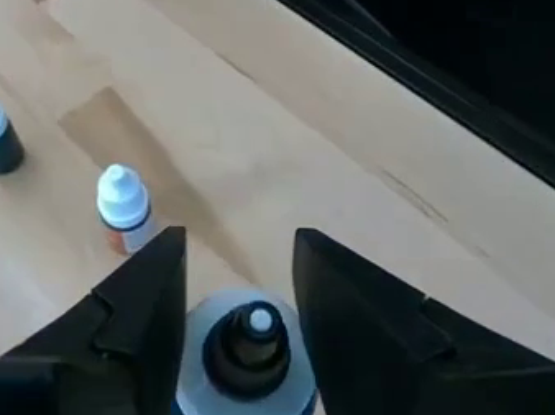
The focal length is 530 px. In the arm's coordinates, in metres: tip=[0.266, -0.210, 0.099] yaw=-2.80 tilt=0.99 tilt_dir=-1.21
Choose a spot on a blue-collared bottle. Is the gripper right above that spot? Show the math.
Blue-collared bottle: at (242, 360)
Going straight down, the gripper lands at: (238, 382)
Gap right in the picture ≈ -0.003 m
Gap up in the picture ≈ -0.021 m, after correcting for the viewing angle (in raw pixels, the point is above the landing spot)
Picture right, in the arm's axes = (cos(yaw), sin(yaw)) = (cos(-2.80), sin(-2.80)) = (-0.942, -0.335)
Picture up, in the arm's axes = (-sin(yaw), cos(yaw)) = (0.335, -0.942)
Move = gap right · picture right + gap up · picture up = -0.003 · (-0.942, -0.335) + (-0.021) · (0.335, -0.942) = (-0.004, 0.021) m
Target = tip + move = (0.266, -0.210) + (-0.004, 0.021) = (0.262, -0.189) m
Distance to move = √((-0.004)² + 0.021²) = 0.021 m
Lined up (within 0.02 m)? 0.021 ≥ 0.02, so no
